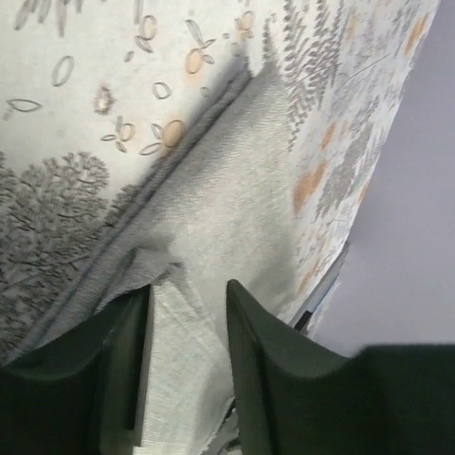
- For this frame, decide whether the end effector is aligned with the napkin at pixel (234, 171) to within 0.5 inches. Yes or no?
- No
- Please estimate how far the napkin at pixel (234, 171) lies ahead of the gripper tips along its pointing axis.
- 1.5 inches
